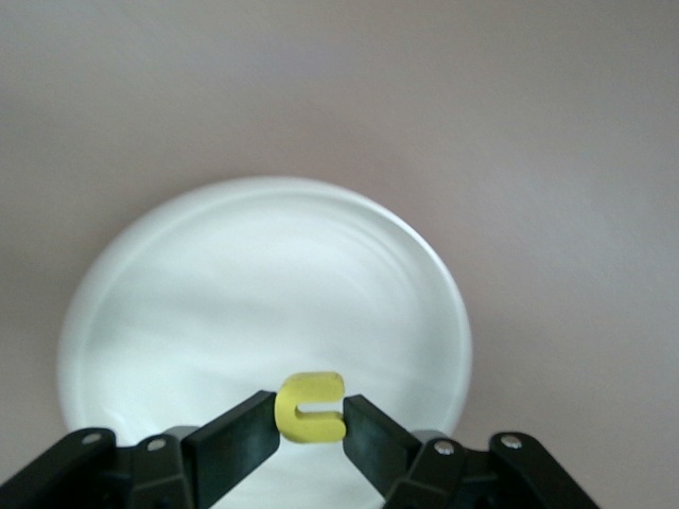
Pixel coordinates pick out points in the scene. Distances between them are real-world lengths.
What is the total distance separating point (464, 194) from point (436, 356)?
0.093 m

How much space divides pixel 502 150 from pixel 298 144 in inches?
4.46

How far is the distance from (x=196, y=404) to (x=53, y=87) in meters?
0.169

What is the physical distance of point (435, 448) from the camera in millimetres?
111

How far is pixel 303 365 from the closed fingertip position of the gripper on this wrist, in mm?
66

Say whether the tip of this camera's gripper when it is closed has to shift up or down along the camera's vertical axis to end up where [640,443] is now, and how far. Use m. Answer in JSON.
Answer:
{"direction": "down", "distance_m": 0.077}

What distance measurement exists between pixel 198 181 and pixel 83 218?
2.26 inches

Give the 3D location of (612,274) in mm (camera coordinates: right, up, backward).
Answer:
(173, -11, -260)

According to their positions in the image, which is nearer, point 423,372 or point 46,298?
point 46,298

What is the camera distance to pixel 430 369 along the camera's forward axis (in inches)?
9.29

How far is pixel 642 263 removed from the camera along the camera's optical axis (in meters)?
0.263

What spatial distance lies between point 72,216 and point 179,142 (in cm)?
6.2

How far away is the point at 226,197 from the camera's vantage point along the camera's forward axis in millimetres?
191

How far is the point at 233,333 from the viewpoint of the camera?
0.218 meters

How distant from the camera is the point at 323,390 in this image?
0.138 m

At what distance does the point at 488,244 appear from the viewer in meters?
0.239

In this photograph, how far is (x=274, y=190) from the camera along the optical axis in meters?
0.194

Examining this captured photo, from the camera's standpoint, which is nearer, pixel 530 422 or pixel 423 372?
pixel 423 372

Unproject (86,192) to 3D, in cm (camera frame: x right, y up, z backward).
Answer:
(-12.1, 3.0, -19.3)

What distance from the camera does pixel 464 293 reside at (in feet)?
0.796

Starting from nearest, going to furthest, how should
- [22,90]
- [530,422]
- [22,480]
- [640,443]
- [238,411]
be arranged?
[22,480]
[238,411]
[22,90]
[530,422]
[640,443]

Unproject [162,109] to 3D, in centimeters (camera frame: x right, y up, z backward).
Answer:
(-8.4, 6.9, -19.2)

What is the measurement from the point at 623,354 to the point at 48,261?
13.69 inches

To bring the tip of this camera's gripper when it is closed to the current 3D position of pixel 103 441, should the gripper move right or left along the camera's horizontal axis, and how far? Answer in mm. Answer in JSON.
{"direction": "left", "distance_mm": 49}

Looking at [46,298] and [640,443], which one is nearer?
[46,298]

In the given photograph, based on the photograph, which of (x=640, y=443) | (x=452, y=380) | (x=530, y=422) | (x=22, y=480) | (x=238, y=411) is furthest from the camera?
(x=640, y=443)

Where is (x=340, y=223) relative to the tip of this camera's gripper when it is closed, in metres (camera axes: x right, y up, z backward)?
(0.010, 0.076, -0.045)
